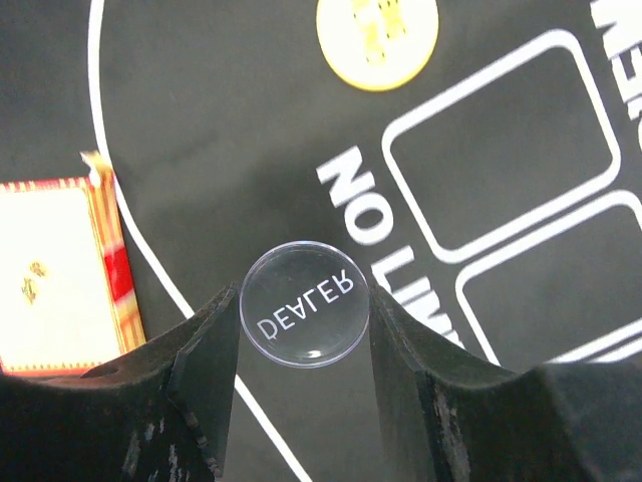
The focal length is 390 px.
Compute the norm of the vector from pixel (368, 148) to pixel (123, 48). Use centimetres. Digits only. 11.8
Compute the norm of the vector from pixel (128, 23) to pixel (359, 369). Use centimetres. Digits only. 19.8
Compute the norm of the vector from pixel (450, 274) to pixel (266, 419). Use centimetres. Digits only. 12.9
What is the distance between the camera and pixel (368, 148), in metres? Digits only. 0.181
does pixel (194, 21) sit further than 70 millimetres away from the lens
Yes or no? Yes.
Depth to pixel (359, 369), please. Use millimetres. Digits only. 210
